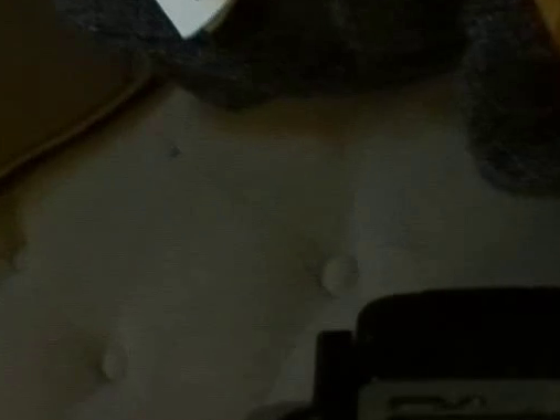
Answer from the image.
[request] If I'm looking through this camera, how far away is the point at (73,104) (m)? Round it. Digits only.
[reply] 0.51
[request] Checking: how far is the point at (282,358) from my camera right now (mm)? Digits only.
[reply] 402
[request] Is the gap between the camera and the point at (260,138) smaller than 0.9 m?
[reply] yes
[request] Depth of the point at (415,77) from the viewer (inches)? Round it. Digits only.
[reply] 15
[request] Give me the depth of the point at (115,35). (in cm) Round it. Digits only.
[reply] 40
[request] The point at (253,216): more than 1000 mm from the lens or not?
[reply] no
